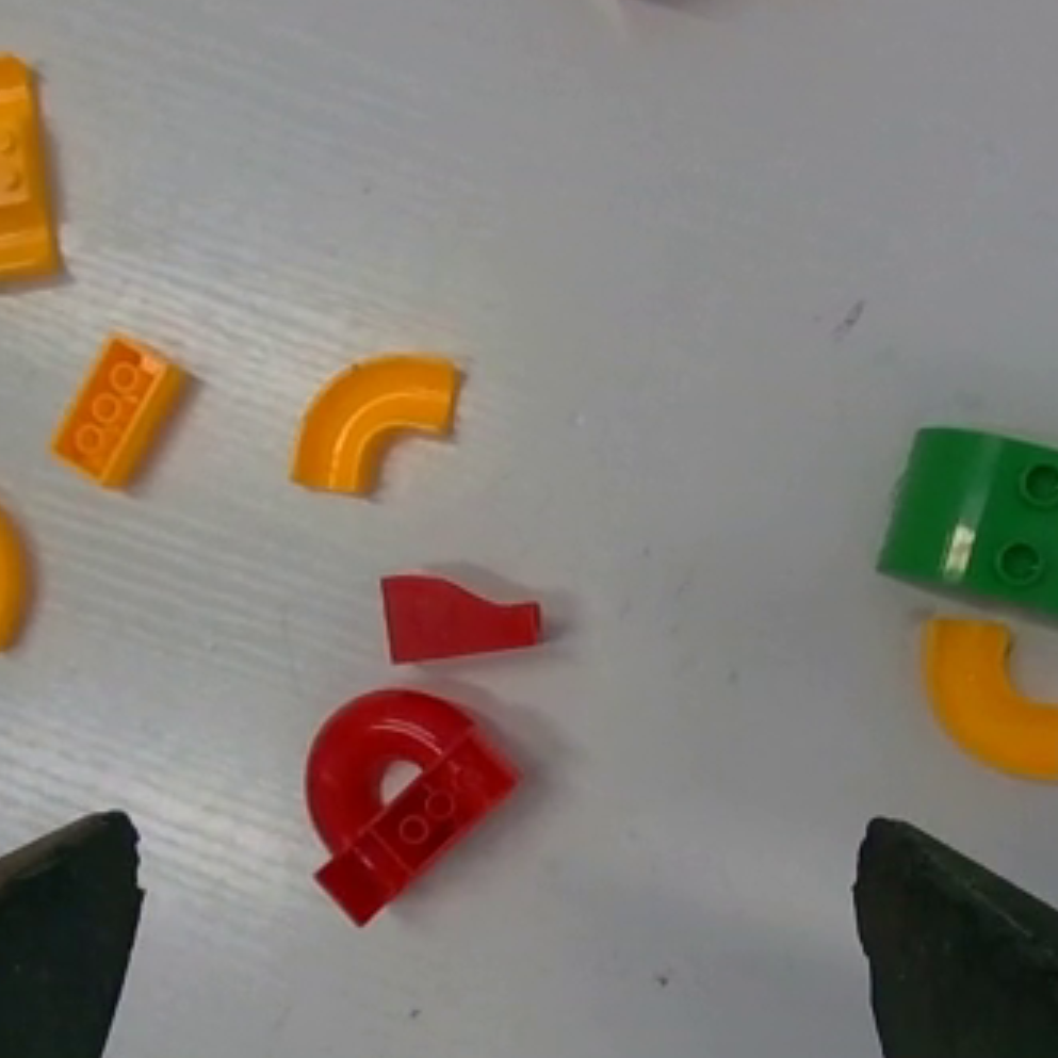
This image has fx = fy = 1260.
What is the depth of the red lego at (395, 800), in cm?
28.4
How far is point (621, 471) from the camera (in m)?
0.276
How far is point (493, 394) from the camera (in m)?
0.278
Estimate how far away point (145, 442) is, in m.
0.288
